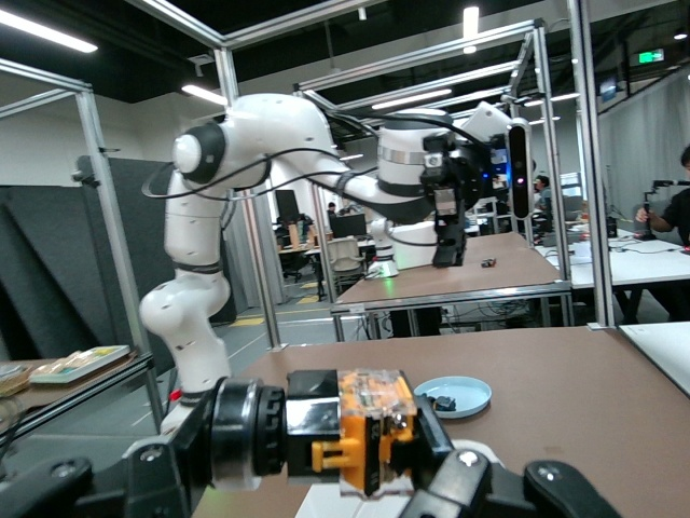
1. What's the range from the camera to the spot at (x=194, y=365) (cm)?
87.2
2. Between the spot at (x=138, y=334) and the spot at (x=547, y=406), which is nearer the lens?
spot at (x=547, y=406)
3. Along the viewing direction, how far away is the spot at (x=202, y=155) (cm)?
72.3
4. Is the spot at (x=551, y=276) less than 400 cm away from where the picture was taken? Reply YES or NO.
YES
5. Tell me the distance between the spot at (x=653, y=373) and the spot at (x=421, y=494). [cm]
112.0
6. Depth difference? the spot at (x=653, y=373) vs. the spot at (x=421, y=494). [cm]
85.8
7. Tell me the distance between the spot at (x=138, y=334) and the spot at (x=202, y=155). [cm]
117.2
